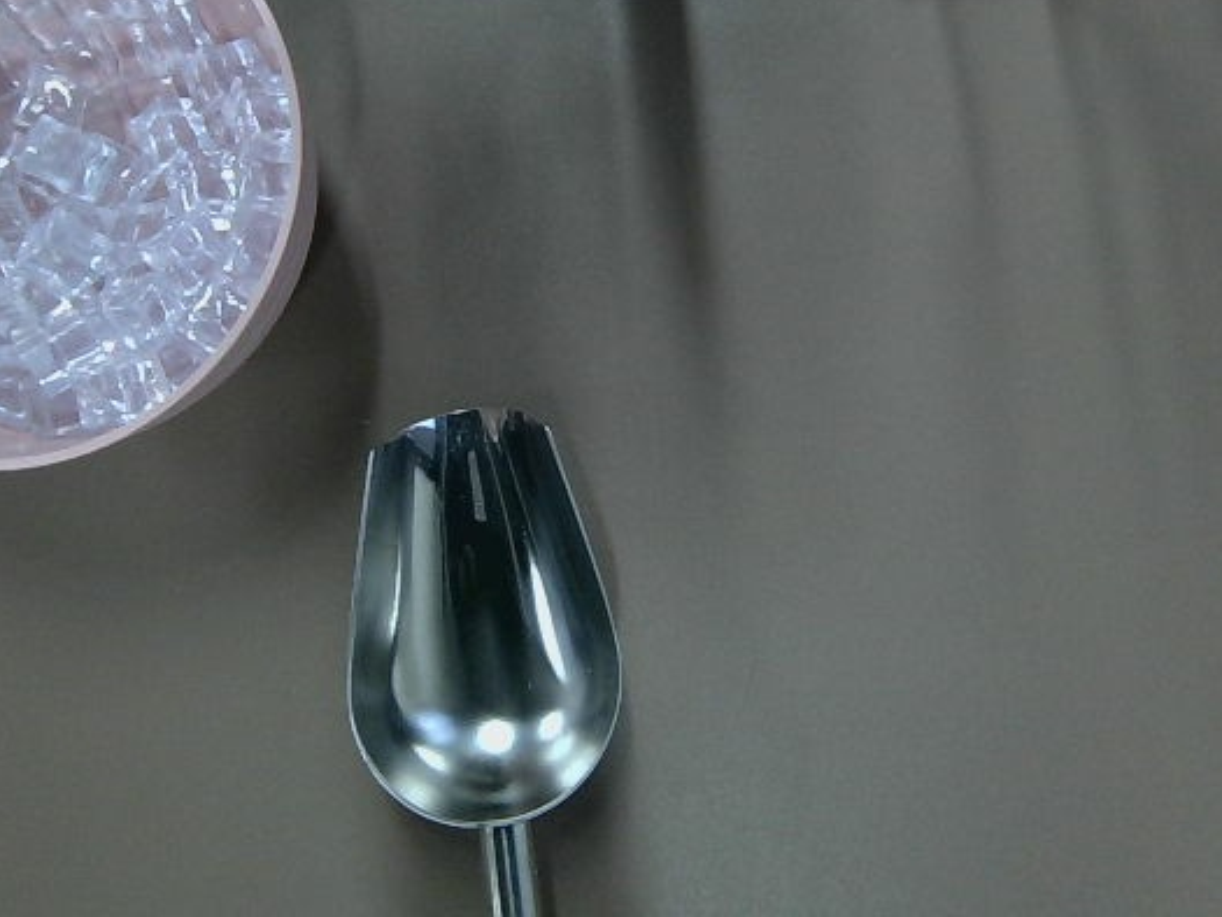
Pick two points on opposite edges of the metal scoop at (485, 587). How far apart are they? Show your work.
True size ~ 15.9 cm
Edge pixels: (485, 410), (485, 859)
Apparent size = 859 - 410 = 449 px
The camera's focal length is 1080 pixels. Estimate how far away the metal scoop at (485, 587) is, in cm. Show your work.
Depth = focal length * true size / apparent size = 1080 * 15.9 / 449 = 38.2 cm
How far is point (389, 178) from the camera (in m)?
0.435
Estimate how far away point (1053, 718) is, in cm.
39.4
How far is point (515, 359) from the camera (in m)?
0.424
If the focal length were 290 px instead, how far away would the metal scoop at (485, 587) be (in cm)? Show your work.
Depth = focal length * true size / apparent size = 290 * 15.9 / 449 = 10.3 cm
